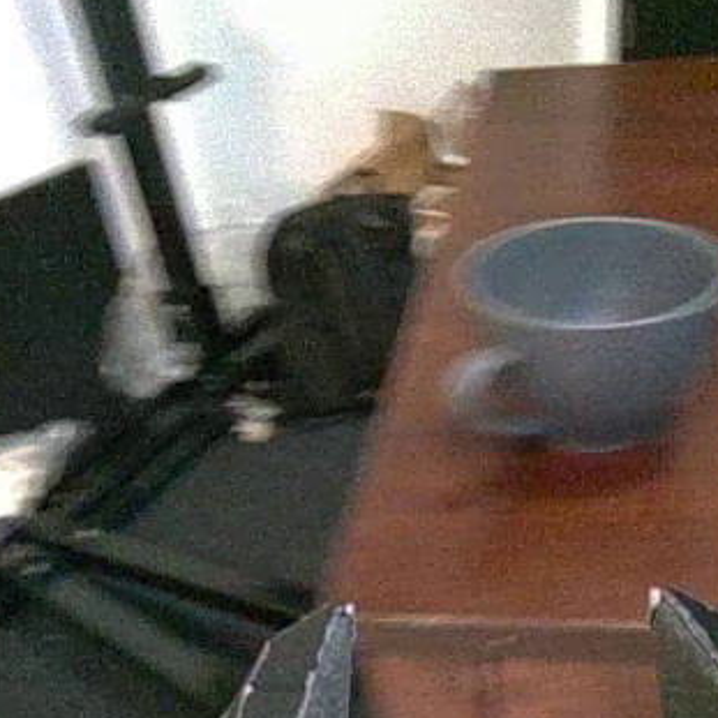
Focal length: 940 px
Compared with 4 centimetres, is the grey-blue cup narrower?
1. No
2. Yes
1. No
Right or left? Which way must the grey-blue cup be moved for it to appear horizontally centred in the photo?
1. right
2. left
2. left
